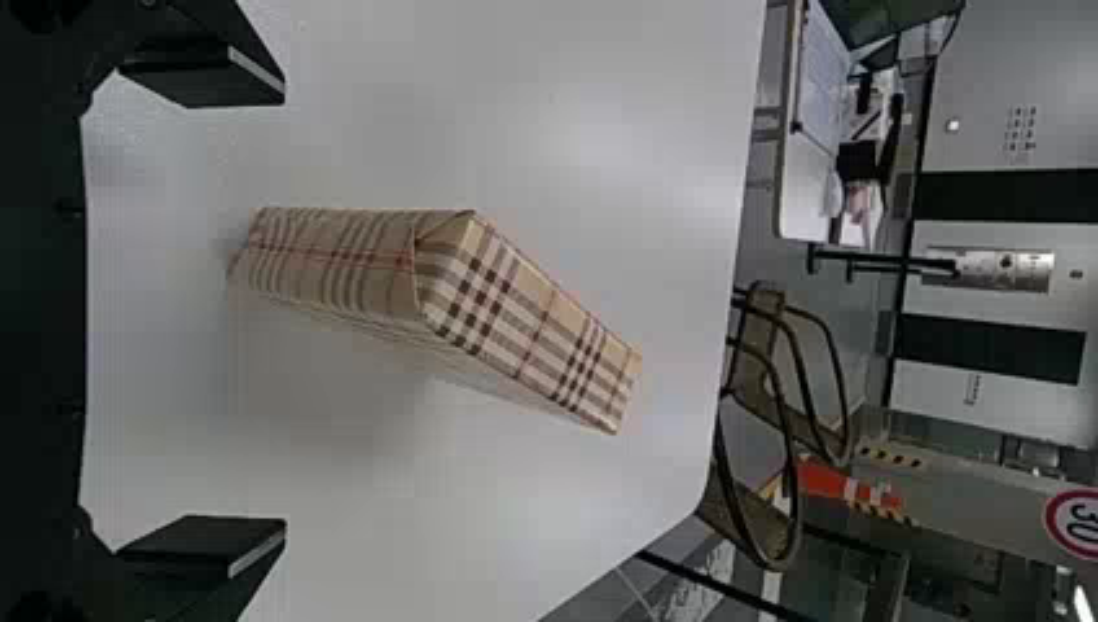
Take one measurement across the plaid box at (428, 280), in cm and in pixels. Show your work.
Physical span ≈ 14.3 cm
Edges: (264, 207), (638, 374)
Span in pixels = √((638 - 264)² + (374 - 207)²) = 410 px
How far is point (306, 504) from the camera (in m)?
0.23
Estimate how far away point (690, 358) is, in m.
0.52
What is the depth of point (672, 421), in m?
0.51
